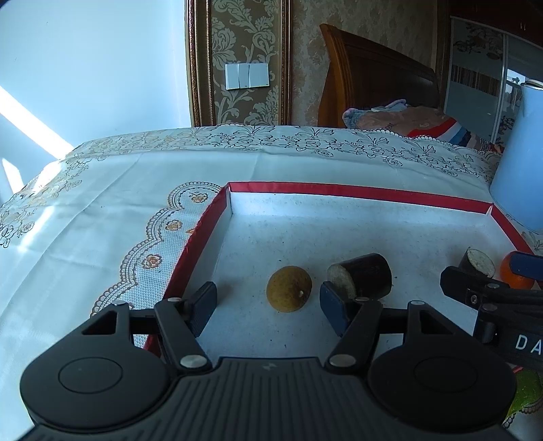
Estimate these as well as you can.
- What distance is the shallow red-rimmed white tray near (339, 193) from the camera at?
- 9.1 in
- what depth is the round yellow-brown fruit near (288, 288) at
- 5.9 in
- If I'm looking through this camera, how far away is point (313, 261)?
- 7.8 in
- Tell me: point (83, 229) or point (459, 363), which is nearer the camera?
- point (459, 363)
